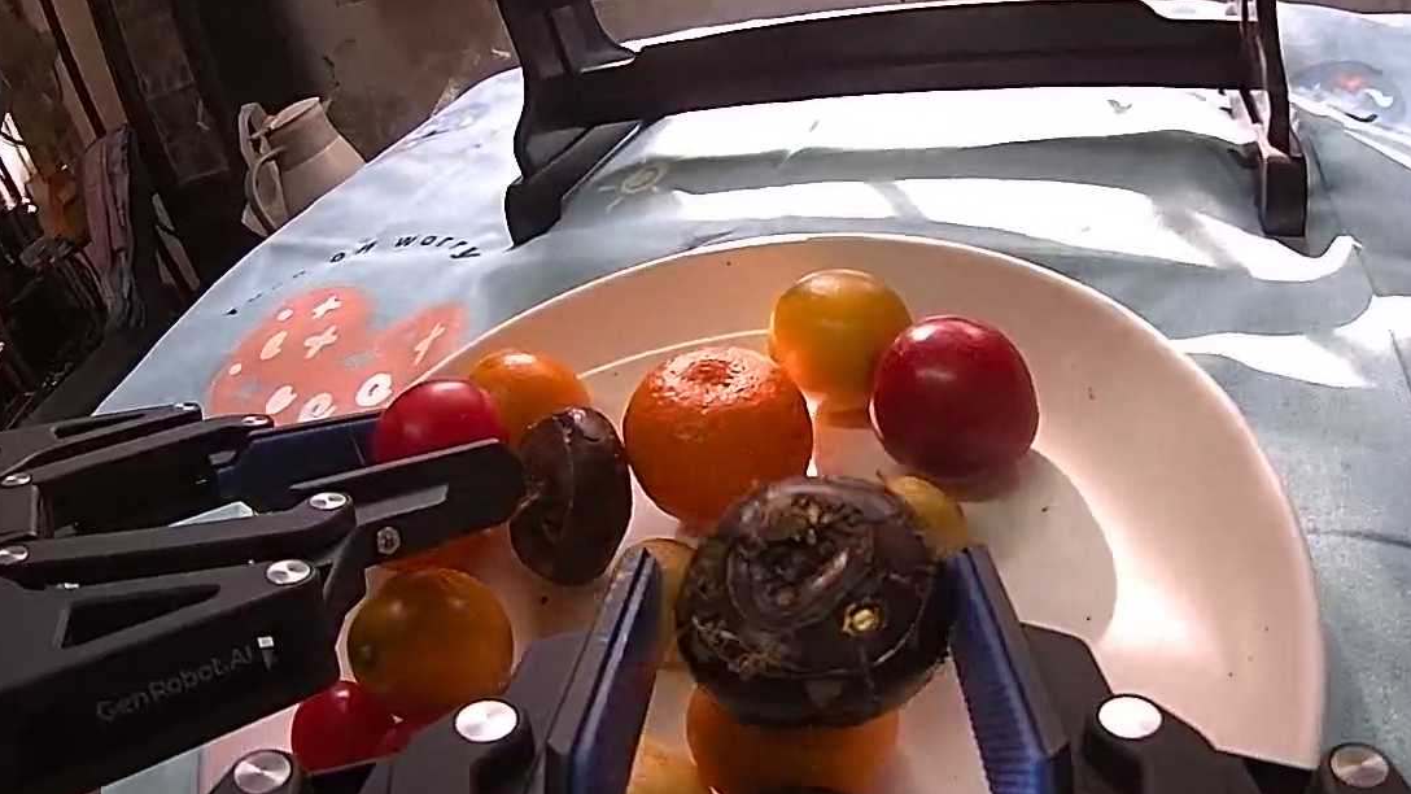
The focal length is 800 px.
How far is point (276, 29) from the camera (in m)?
1.181
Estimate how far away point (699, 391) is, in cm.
18.6
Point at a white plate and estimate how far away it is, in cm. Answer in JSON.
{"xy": [1149, 529], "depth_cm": 16.1}
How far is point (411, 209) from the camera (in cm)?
43.0
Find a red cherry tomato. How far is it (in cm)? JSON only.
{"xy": [436, 413], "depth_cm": 17.6}
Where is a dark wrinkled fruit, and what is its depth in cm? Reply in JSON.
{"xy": [573, 513], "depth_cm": 17.6}
